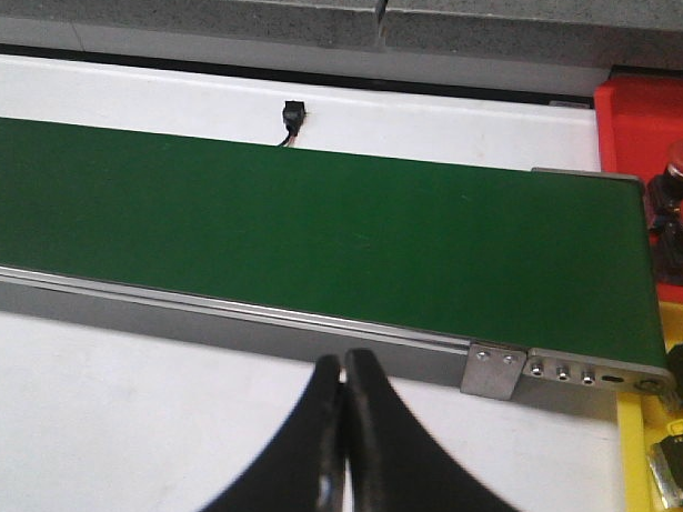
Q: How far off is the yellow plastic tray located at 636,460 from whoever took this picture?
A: 0.320m
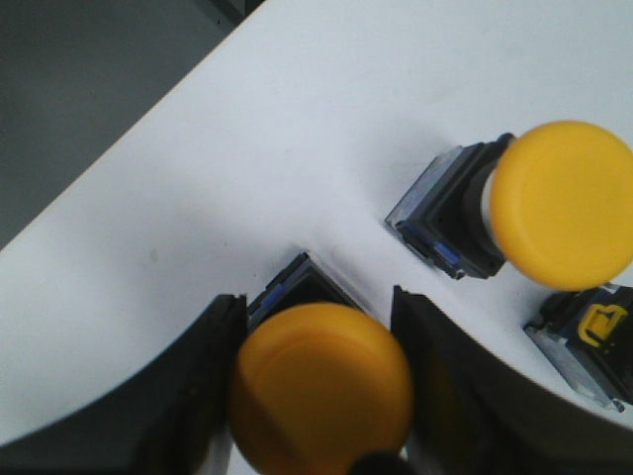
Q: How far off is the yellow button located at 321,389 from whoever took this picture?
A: 0.095m
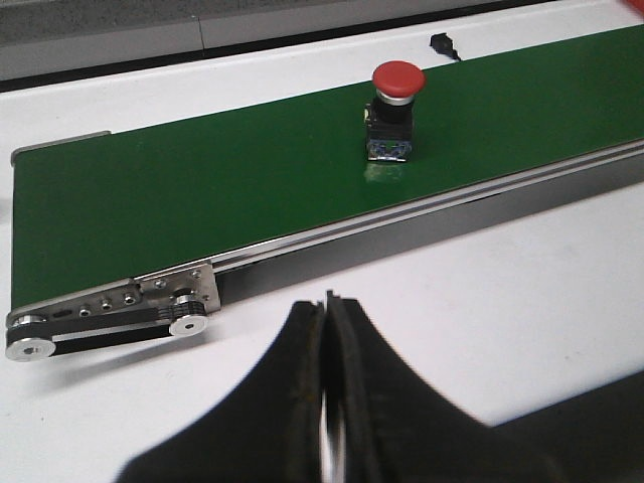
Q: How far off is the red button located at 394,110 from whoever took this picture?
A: 0.366m
